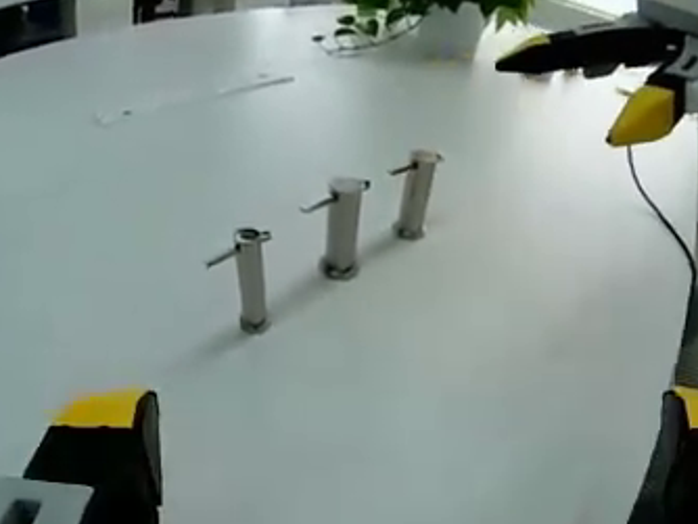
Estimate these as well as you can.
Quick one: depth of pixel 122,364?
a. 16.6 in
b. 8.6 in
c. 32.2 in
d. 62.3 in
b. 8.6 in
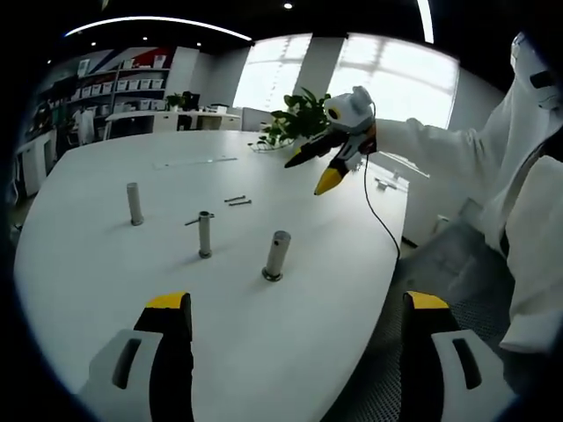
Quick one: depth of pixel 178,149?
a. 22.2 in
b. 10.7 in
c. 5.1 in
a. 22.2 in
